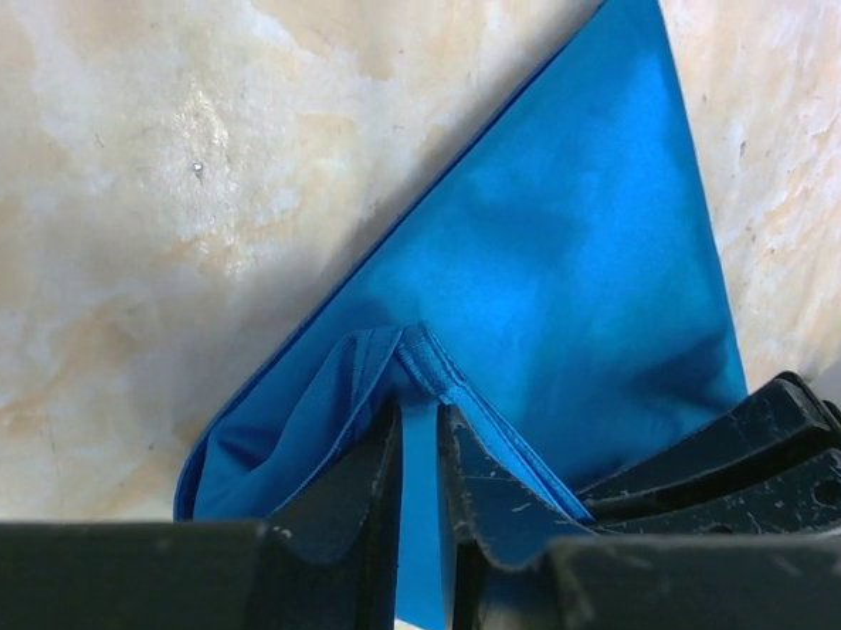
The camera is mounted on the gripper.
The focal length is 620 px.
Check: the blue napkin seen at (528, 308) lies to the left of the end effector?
no

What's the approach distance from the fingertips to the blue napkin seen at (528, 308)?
5.1 cm

